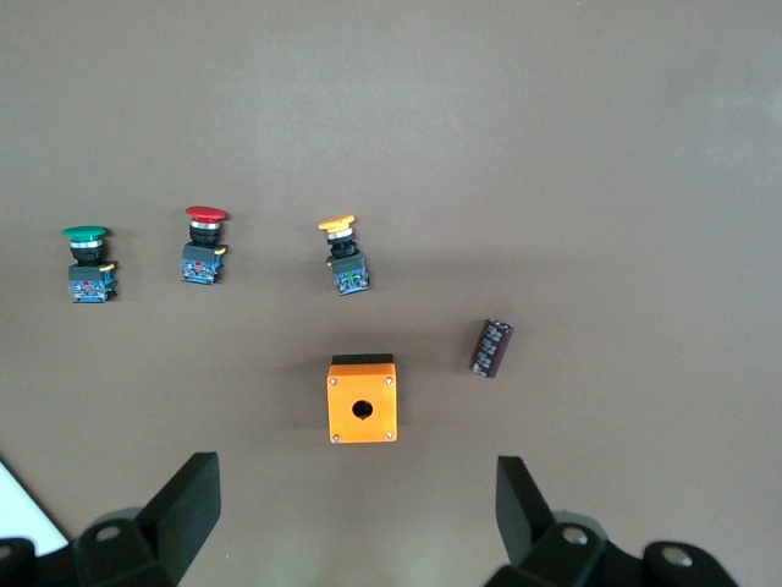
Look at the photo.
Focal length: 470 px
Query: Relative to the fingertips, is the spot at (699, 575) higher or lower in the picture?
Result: lower
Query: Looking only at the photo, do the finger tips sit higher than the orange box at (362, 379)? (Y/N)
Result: N
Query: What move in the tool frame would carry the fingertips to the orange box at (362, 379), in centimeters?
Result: 1.9 cm to the left, then 6.7 cm down, then 32.8 cm forward
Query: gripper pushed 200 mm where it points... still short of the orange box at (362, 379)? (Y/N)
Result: Y
